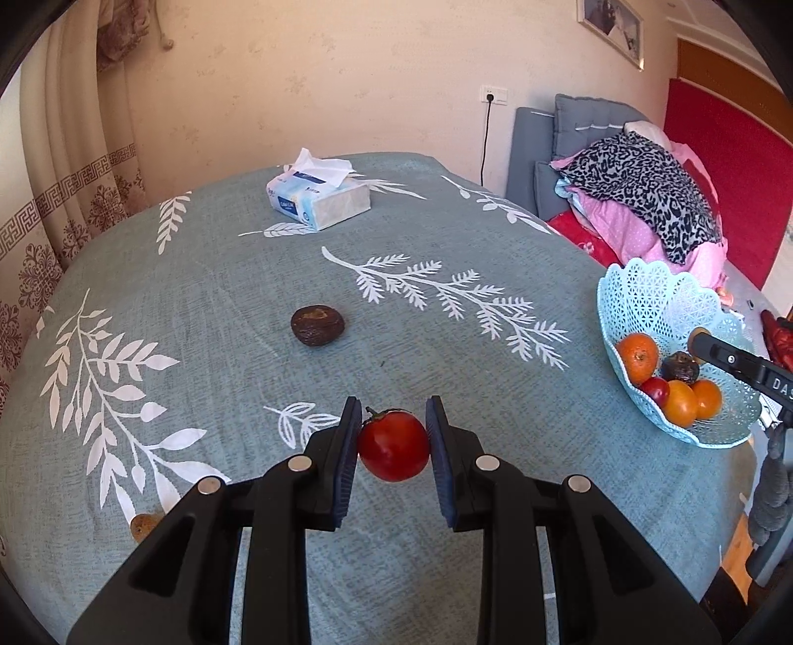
To reach the dark brown fruit at (x=317, y=325), the basket at (x=645, y=293) would have to move horizontally in the image, toward the left.
toward the red tomato at (x=394, y=447), the camera-relative depth direction for the basket at (x=645, y=293): closer
Pushing the dark brown fruit at (x=317, y=325) to the tissue box at (x=320, y=199) moves it, in depth from the camera, farther
from the camera's view, the tissue box at (x=320, y=199) is, relative to the basket at (x=645, y=293), on the left.
Moving the basket at (x=645, y=293) over to the red tomato at (x=394, y=447) requires a horizontal shift in the frame to the left.
